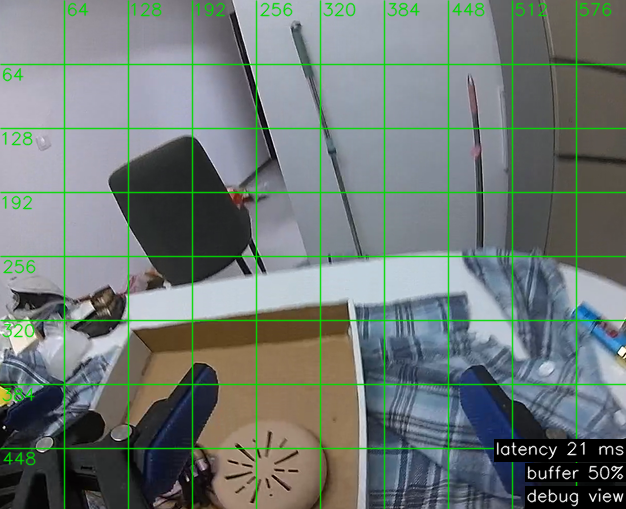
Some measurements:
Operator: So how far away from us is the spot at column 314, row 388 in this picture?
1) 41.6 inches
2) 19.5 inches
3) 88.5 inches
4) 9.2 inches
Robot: 4
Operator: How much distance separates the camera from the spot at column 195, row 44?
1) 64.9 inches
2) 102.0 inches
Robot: 2
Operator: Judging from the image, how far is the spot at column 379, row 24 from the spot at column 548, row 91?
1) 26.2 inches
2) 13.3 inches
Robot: 1
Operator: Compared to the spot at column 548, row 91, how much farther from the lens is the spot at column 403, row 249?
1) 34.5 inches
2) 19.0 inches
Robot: 1
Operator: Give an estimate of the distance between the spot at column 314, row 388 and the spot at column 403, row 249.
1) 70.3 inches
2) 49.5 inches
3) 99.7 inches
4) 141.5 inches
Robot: 2
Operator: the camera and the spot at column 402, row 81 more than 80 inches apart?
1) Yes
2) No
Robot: 2
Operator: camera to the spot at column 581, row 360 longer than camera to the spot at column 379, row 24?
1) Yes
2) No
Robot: 2
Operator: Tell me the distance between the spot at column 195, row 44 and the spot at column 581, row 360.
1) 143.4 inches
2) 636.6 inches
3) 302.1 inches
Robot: 1
